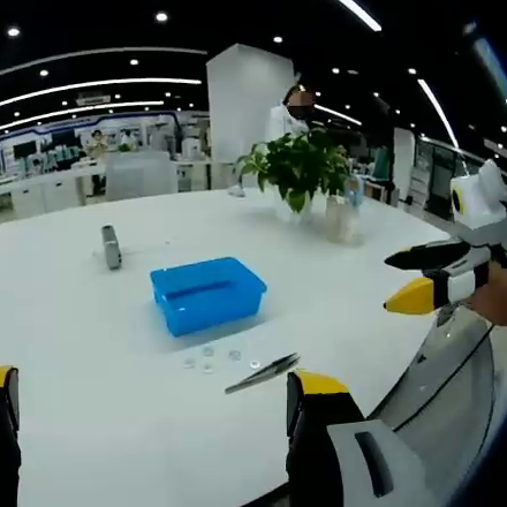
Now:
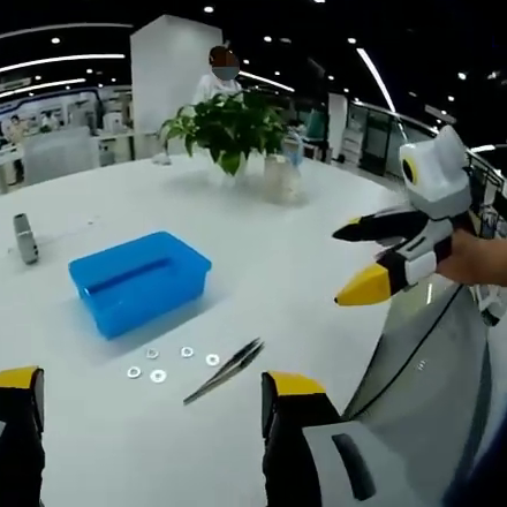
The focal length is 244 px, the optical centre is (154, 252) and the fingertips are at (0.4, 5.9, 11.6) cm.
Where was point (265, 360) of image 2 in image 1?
[297, 366]
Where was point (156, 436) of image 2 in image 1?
[198, 416]
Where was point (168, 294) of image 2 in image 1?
[229, 306]
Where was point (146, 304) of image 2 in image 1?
[210, 312]
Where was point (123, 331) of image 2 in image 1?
[188, 332]
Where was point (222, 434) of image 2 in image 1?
[250, 424]
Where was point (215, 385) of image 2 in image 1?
[251, 383]
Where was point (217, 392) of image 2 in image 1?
[252, 390]
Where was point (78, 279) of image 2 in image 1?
[159, 287]
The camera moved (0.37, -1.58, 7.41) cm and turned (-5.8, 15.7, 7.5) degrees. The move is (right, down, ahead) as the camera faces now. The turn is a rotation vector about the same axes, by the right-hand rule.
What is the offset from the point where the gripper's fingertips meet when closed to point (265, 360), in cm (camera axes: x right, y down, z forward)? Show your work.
Same point in image 1: (297, 366)
Lens distortion: too large to triangulate
Estimated depth ≈ 24.6 cm
Right of the camera ≈ 13.1 cm
Down from the camera ≈ 12.6 cm
From the fingertips = (right, down, depth) - fingertips = (13.1, 12.6, 24.6) - (0.4, 5.9, 11.6) = (12.7, 6.7, 13.0) cm
Is that point where the fingertips would close? no
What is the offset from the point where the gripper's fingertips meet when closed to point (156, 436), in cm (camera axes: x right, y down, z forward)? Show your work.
Same point in image 1: (198, 416)
Lens distortion: too large to triangulate
Estimated depth ≈ 18.4 cm
Right of the camera ≈ 0.2 cm
Down from the camera ≈ 17.4 cm
From the fingertips = (right, down, depth) - fingertips = (0.2, 17.4, 18.4) - (0.4, 5.9, 11.6) = (-0.2, 11.5, 6.8) cm
Is that point where the fingertips would close? no
